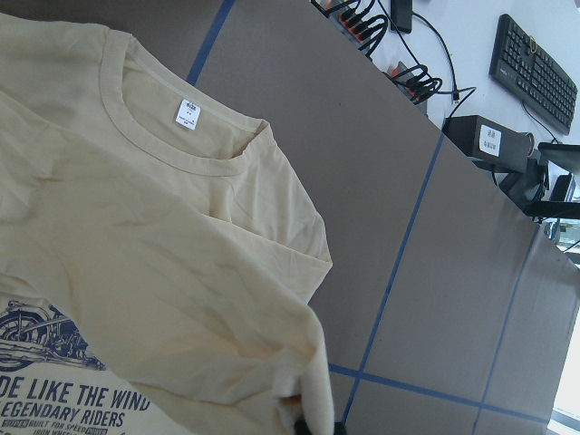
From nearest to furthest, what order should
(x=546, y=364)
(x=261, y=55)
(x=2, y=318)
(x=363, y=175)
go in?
(x=2, y=318)
(x=261, y=55)
(x=363, y=175)
(x=546, y=364)

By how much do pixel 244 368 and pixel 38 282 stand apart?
203mm

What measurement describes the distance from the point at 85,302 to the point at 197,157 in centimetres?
19.8

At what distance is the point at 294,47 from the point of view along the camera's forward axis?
0.491 metres

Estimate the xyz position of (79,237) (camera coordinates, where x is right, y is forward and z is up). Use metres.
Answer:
(-0.151, 0.301, -0.013)

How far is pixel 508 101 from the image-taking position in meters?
0.998

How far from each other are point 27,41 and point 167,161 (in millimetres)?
146

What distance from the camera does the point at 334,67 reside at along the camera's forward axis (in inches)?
20.92

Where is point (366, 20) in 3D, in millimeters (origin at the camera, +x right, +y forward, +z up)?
(120, 666, 316)

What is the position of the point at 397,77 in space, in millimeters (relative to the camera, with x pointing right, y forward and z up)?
(171, 674, 228)

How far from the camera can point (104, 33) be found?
0.361 metres

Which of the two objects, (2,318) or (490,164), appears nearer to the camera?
(2,318)

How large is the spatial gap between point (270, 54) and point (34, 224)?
0.297 meters

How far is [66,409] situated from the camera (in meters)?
0.375

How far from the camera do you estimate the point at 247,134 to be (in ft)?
1.524

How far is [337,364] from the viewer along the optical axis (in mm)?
590

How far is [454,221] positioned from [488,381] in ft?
1.242

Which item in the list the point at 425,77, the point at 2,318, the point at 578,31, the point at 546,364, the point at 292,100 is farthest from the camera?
the point at 578,31

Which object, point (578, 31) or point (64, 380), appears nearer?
point (64, 380)

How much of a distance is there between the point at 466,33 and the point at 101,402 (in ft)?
2.973

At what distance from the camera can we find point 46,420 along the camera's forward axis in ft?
1.211

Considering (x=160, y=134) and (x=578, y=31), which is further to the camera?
(x=578, y=31)

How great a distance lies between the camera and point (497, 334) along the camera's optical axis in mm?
868
